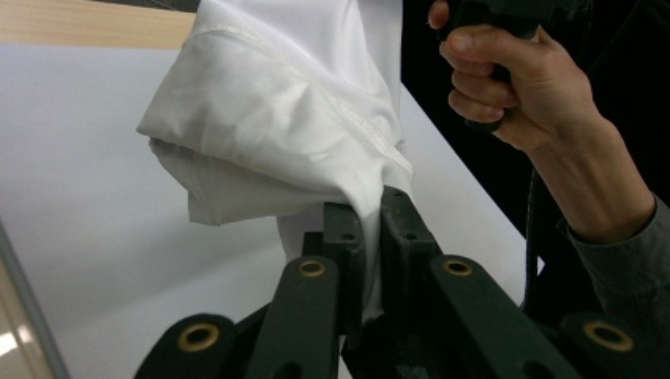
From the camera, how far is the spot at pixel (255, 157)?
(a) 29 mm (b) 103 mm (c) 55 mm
b
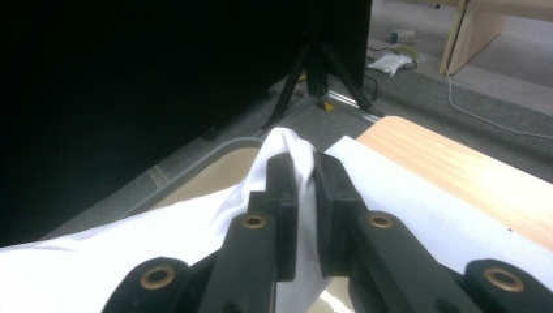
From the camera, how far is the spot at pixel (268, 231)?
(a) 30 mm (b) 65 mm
b
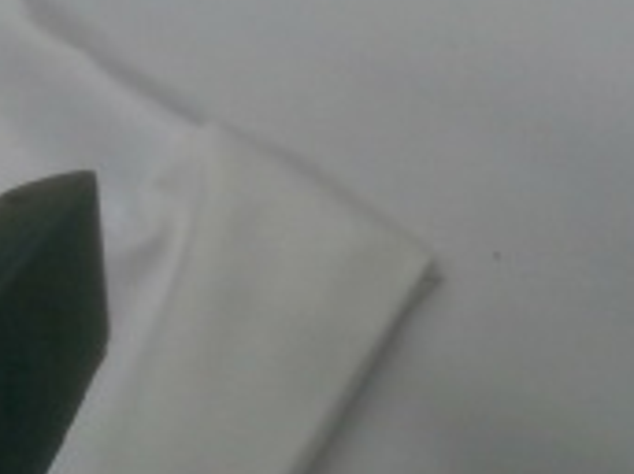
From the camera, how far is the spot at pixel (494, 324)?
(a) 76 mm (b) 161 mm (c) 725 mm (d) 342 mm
b
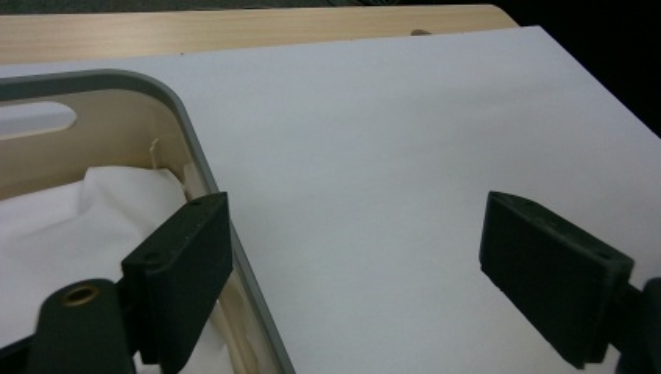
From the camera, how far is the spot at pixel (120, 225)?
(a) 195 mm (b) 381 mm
a
